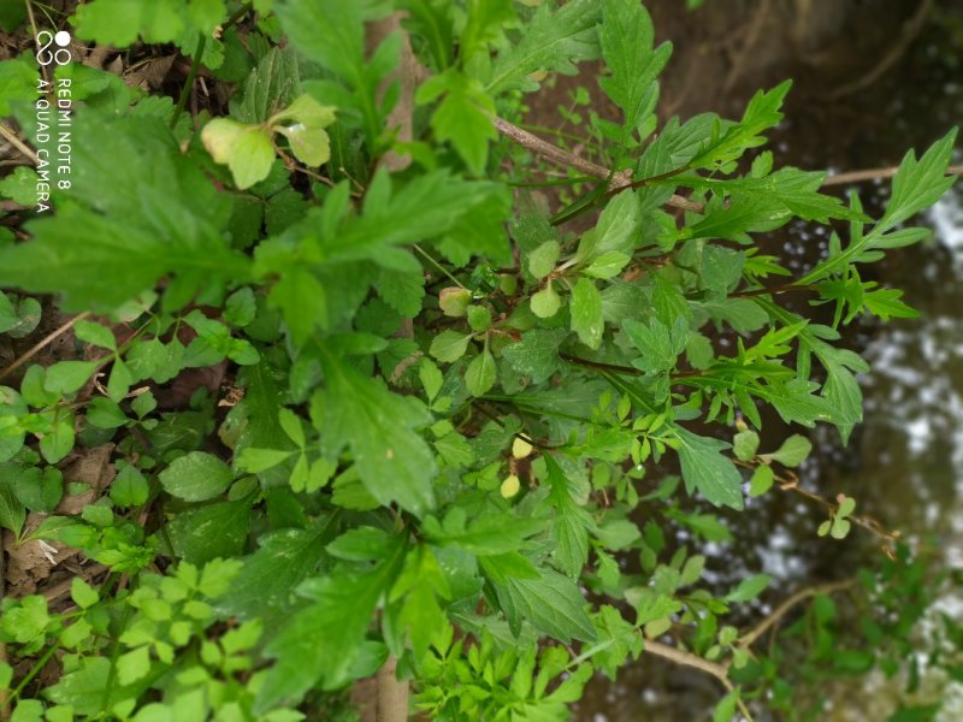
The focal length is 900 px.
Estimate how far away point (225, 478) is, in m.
0.444
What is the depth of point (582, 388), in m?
0.480
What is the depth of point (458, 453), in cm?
42.1
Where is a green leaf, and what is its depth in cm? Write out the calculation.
Position in the image: (326, 631)
Opposite edges: (259, 712), (399, 539)
Size in pixels = sqrt((399 - 259)^2 + (712 - 539)^2) = 223 px
True size ≈ 8.6 cm
Distance from the camera = focal length * true size / size in pixels = 900 * 8.6 / 223 = 34.7 cm
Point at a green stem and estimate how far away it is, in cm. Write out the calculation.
Position in the image: (189, 81)
Opposite edges: (172, 129), (205, 35)
Size in pixels = sqrt((205 - 172)^2 + (129 - 35)^2) = 100 px
True size ≈ 4.6 cm
Distance from the camera = focal length * true size / size in pixels = 900 * 4.6 / 100 = 41.4 cm
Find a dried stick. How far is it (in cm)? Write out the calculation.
Position in the image: (578, 161)
Opposite edges: (491, 120), (698, 212)
Size in pixels = sqrt((698 - 491)^2 + (212 - 120)^2) = 227 px
True size ≈ 11.9 cm
Distance from the camera = focal length * true size / size in pixels = 900 * 11.9 / 227 = 47.2 cm
